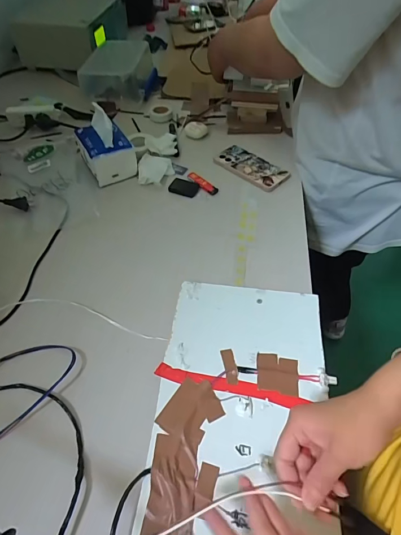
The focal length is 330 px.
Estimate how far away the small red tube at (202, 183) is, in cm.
70.0
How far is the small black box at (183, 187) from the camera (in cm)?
69.9
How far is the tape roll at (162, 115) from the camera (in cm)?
86.5
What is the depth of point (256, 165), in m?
0.719
